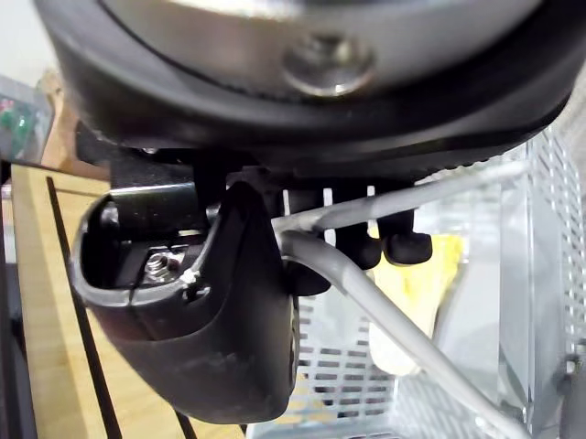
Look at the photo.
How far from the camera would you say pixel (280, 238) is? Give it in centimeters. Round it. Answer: 10 centimeters
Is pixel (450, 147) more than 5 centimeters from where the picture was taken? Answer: yes
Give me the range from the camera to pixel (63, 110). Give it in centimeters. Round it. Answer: 110 centimeters
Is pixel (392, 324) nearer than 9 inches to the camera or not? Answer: yes
